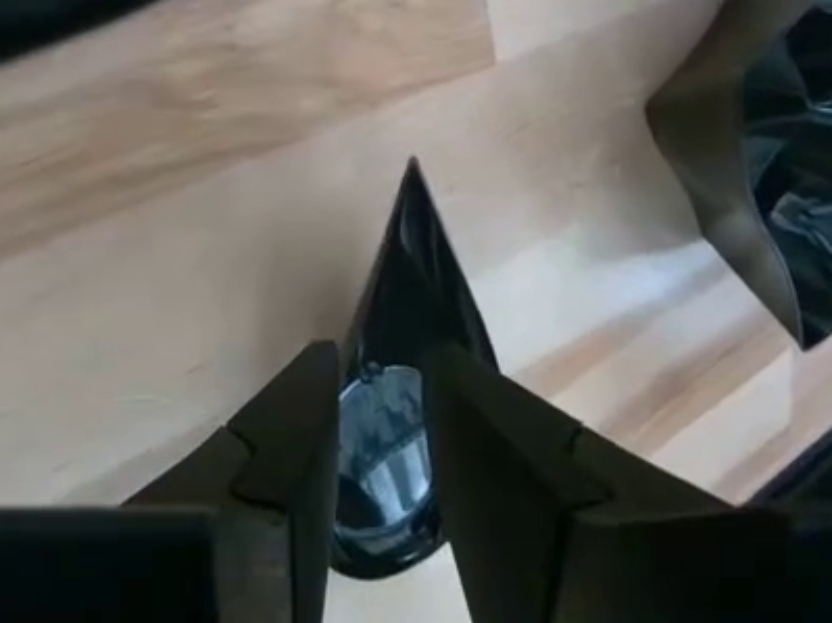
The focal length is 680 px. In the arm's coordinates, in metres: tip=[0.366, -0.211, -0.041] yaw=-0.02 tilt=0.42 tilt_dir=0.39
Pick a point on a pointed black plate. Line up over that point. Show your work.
Pointed black plate: pixel (405, 328)
Where the gripper would land: (350, 351)
Offset right in the picture ≈ 0.011 m
Offset up in the picture ≈ 0.003 m
Picture right, in the arm's axes = (cos(yaw), sin(yaw)) = (cos(-0.02), sin(-0.02)) = (1.000, -0.020)
Picture up, in the arm's axes = (-sin(yaw), cos(yaw)) = (0.020, 1.000)
Move = offset right * picture right + offset up * picture up = 0.011 * (1.000, -0.020) + 0.003 * (0.020, 1.000) = (0.011, 0.003) m
Goal = tip + move = (0.366, -0.211) + (0.011, 0.003) = (0.377, -0.208) m
Distance to move = sqrt(0.011^2 + 0.003^2) = 0.011 m
Already lined up (within 0.02 m)? 0.011 < 0.02, so yes
